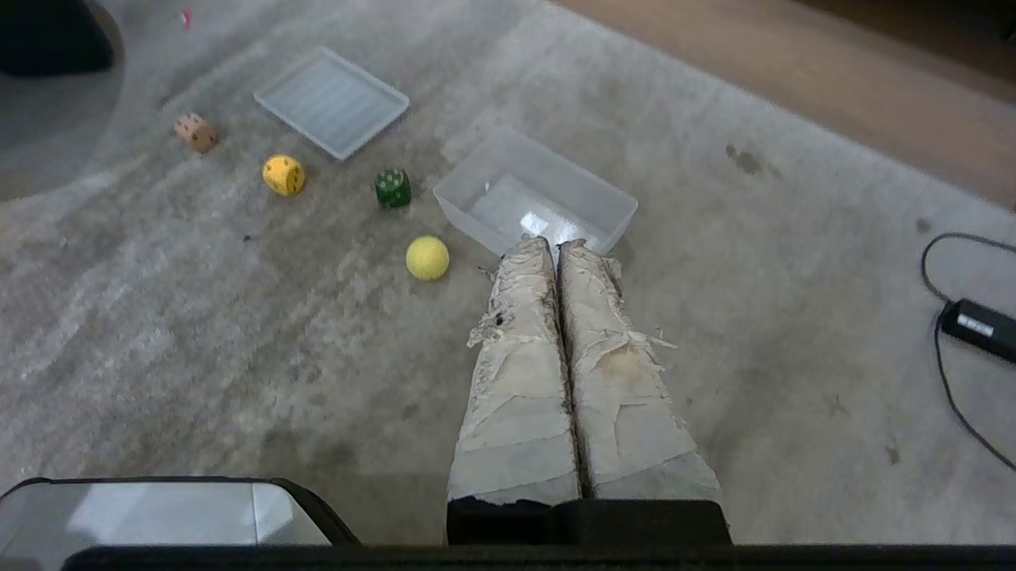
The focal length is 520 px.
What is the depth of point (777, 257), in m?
0.796
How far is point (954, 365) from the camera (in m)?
0.711
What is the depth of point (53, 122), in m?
1.006
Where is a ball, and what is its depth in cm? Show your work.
Position in the image: (429, 258)
Opposite edges: (428, 235), (428, 280)
Size in pixels = 280 - 235 = 45 px
Actual size ≈ 6.6 cm
Depth = focal length * actual size / size in pixels = 520 * 6.6 / 45 = 76.3 cm
